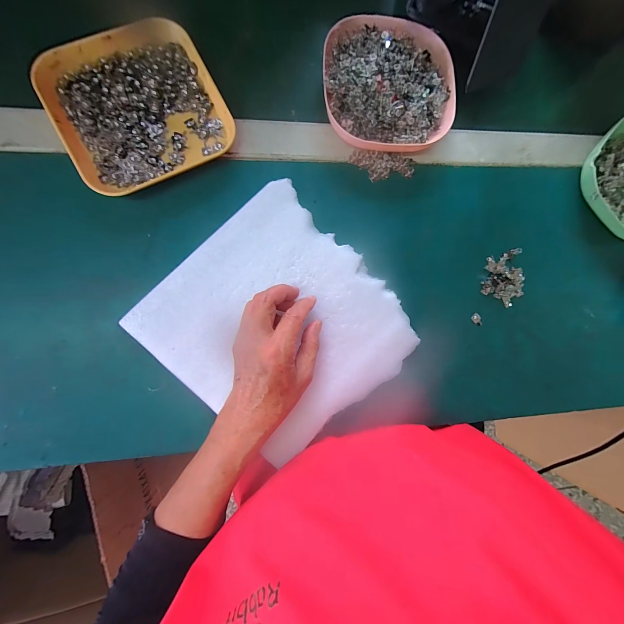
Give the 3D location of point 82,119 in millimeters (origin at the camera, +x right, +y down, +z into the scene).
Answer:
(-214, -180, 275)

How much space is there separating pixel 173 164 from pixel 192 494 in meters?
0.31

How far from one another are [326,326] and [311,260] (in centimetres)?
7.2

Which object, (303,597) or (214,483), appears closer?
(303,597)

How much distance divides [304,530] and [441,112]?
409mm

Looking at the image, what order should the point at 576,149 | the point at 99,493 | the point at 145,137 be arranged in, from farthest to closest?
the point at 99,493 → the point at 576,149 → the point at 145,137

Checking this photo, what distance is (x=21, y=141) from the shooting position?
0.28m

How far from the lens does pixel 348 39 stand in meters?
0.29

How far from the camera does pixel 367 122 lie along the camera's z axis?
291mm

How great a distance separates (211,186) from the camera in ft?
0.97

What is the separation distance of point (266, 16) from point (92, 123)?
0.21 meters

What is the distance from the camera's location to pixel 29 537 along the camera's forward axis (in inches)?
28.84

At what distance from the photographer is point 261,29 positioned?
0.30 metres

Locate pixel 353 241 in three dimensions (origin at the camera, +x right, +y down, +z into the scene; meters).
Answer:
(0.049, -0.081, 0.324)

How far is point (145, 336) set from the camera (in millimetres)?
280

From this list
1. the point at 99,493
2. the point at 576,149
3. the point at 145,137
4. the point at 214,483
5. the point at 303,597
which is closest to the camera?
the point at 303,597

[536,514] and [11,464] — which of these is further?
[11,464]

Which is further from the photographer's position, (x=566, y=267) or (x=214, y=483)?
(x=566, y=267)

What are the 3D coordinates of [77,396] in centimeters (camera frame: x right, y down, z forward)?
(-23.1, 8.4, 28.9)

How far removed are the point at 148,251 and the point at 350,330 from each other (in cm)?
22.1

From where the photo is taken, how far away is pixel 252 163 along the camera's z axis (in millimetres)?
300

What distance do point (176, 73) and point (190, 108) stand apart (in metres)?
0.04

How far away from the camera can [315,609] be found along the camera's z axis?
0.545 feet
